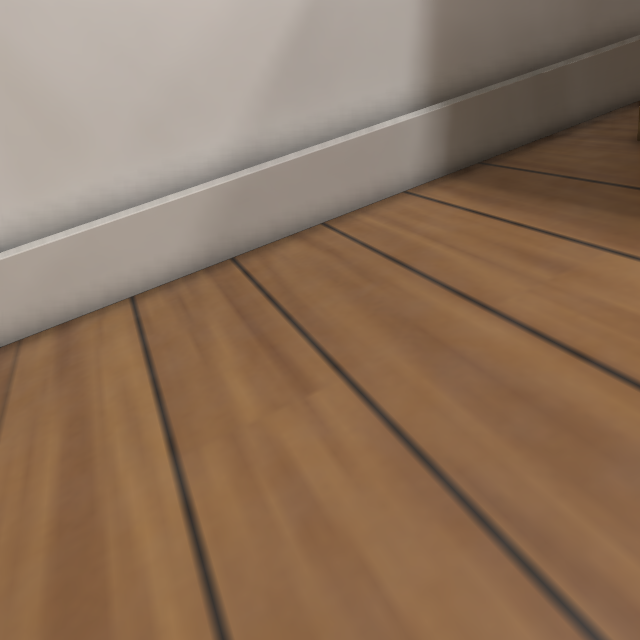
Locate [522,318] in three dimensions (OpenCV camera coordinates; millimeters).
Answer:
(164, -1, 406)

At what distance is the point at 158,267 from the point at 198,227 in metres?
0.073

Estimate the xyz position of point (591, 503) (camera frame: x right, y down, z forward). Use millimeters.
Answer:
(138, 93, 254)

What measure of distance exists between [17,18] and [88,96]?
9.6cm

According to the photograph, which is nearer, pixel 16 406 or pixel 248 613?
pixel 248 613

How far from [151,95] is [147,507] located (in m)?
0.504

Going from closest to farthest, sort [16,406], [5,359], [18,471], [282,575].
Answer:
[282,575]
[18,471]
[16,406]
[5,359]

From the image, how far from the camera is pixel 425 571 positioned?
9.62 inches

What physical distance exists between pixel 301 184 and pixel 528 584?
0.564 metres

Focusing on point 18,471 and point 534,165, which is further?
point 534,165

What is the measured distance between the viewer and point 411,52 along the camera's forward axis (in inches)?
28.82

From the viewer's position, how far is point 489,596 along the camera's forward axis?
8.95 inches

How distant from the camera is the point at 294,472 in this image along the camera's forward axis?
1.052 ft

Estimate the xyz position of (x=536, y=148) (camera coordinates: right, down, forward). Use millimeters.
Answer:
(340, -269, 787)

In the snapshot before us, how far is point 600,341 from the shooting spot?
14.13 inches

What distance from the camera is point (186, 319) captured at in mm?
554

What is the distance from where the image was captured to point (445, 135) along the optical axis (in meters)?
0.749

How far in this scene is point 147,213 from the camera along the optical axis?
24.40 inches

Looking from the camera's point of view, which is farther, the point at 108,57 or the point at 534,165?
the point at 534,165

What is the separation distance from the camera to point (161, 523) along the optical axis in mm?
310

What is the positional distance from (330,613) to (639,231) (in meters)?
0.449

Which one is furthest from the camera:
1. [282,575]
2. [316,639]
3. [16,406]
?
[16,406]

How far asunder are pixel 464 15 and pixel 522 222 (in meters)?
0.388
